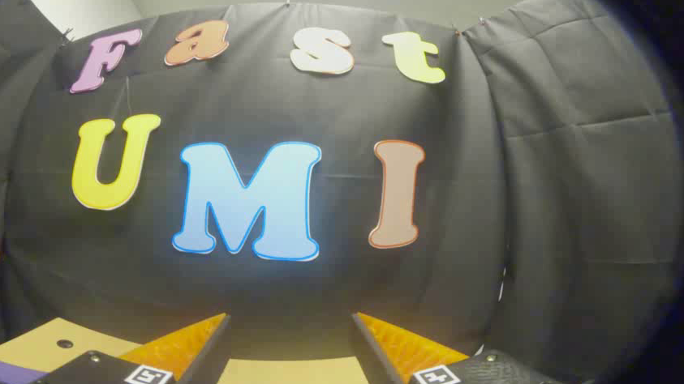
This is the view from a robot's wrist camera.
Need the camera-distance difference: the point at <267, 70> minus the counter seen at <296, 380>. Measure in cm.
20.4
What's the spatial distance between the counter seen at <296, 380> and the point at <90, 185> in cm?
82.2
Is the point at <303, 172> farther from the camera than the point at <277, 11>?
no
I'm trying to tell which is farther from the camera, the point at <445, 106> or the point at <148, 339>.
point at <445, 106>
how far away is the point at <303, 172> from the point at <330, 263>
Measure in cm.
26.4
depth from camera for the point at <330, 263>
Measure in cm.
62.0
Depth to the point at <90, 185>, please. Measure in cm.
47.4
